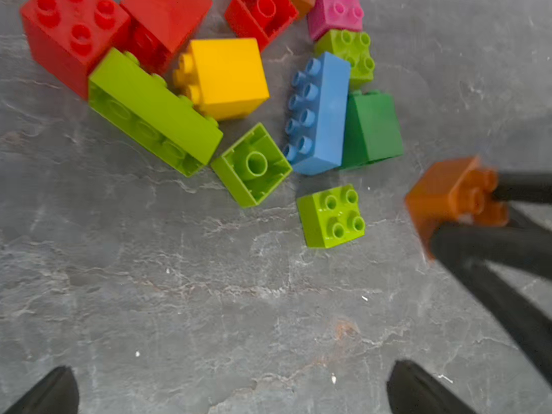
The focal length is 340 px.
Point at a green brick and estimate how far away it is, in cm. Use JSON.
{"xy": [132, 98], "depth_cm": 15.6}
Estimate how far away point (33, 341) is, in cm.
15.6
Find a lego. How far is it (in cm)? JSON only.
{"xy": [75, 22], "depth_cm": 14.1}
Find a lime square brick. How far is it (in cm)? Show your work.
Pixel: (331, 218)
Endpoints: (302, 225), (358, 211)
Size in the image = √((358 - 302)² + (225 - 211)²) = 58 px
Actual size ≈ 3.6 cm
Distance from the camera = focal length × actual size / size in the image = 340 × 3.6 / 58 = 21.1 cm
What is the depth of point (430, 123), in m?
0.281
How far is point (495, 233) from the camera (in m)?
0.122
